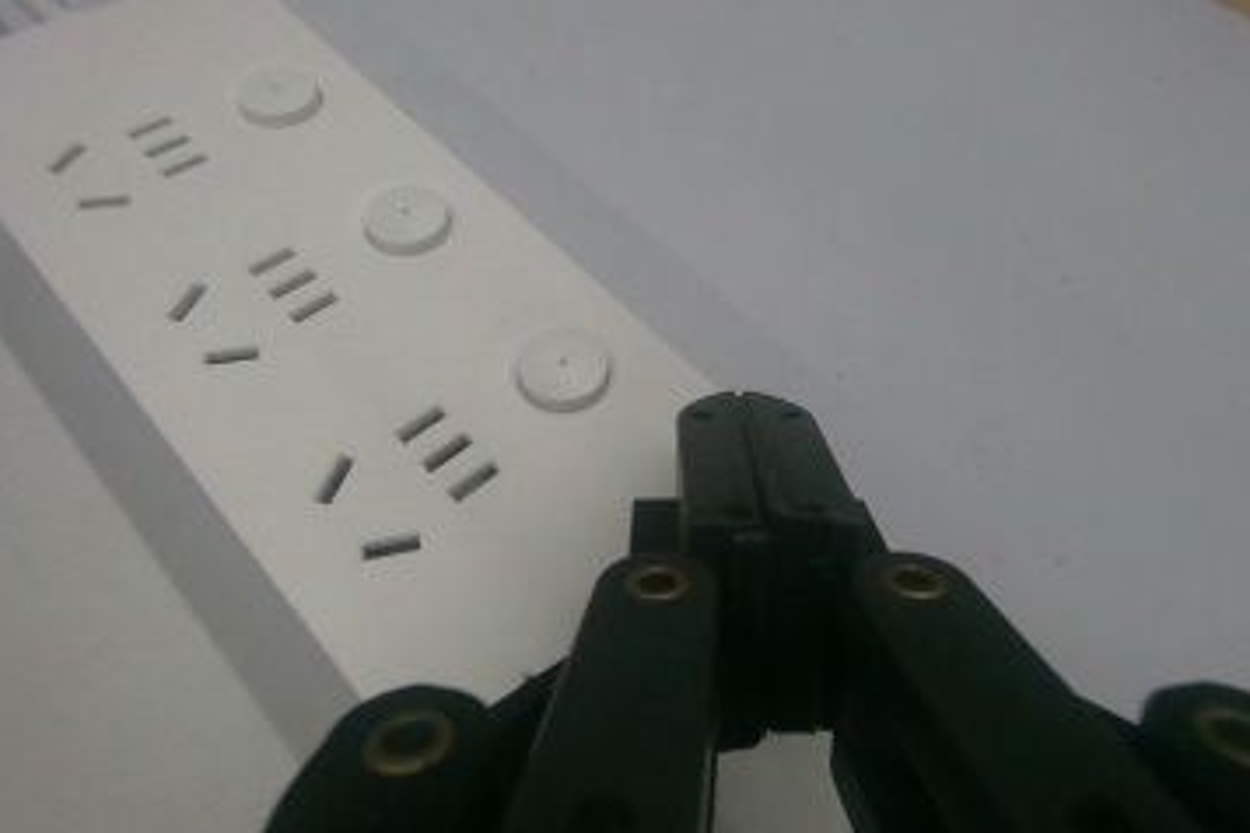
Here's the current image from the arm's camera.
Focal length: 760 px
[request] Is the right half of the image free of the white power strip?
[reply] Yes
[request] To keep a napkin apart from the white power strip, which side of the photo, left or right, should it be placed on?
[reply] Right
